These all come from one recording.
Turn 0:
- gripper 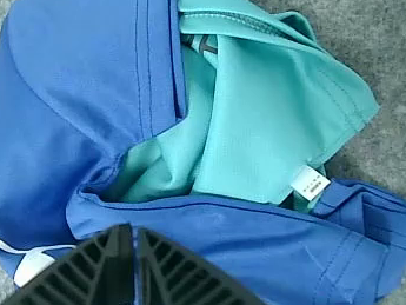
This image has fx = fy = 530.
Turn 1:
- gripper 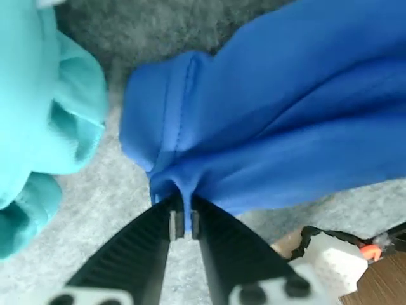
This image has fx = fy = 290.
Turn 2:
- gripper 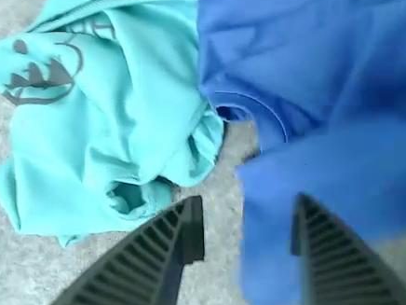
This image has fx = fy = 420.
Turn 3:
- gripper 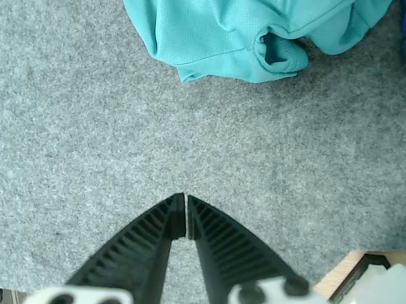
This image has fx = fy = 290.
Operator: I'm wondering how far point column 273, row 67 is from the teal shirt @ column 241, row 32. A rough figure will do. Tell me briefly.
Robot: I'd say 28 millimetres.
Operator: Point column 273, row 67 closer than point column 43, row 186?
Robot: yes
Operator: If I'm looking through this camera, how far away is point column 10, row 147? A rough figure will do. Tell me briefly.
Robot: Depth: 288 millimetres.
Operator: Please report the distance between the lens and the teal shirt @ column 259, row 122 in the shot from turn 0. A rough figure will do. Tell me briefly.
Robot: It's roughly 259 millimetres from the lens.
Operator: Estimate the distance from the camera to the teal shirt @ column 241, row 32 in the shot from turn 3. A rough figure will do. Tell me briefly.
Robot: Around 171 millimetres.
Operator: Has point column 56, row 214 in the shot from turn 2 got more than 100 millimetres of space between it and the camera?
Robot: yes
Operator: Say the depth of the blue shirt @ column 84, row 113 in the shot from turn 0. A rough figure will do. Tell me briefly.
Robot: That's 255 millimetres.
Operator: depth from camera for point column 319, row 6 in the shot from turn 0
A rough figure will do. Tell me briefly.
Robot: I'd estimate 300 millimetres.
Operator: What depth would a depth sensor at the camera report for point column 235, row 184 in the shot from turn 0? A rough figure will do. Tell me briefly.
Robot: It's roughly 266 millimetres from the lens.
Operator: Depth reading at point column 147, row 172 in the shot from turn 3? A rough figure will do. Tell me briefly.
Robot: That's 249 millimetres.
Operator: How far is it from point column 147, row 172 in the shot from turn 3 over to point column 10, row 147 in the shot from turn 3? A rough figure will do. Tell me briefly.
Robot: Around 151 millimetres, point to point.
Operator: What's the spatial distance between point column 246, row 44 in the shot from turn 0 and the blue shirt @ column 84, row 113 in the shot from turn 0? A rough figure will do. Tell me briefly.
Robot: It's about 85 millimetres.
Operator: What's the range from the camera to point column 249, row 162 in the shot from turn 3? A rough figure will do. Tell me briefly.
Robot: It's 221 millimetres away.
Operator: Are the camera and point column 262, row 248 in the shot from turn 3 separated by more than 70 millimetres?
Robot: yes
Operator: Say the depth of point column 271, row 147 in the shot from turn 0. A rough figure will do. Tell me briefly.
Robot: Looks like 259 millimetres.
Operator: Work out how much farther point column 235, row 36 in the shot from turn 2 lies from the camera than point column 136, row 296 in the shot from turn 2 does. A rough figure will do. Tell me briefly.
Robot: 172 millimetres farther.
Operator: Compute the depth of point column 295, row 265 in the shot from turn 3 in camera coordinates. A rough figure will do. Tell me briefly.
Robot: Looks like 225 millimetres.
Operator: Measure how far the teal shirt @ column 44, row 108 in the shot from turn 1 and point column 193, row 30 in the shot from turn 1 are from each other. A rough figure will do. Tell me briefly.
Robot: Roughly 64 millimetres in a straight line.
